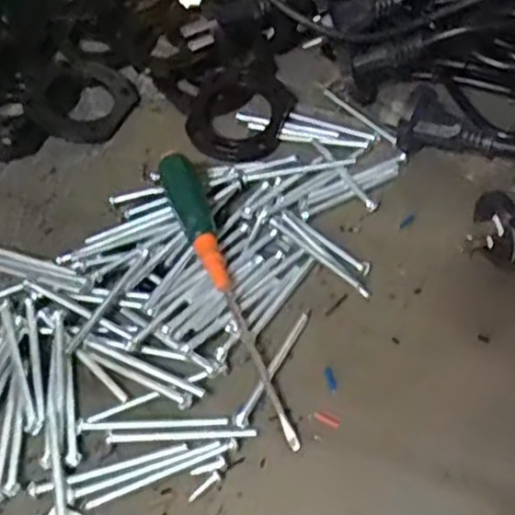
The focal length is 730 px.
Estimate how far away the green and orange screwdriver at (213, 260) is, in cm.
30.6
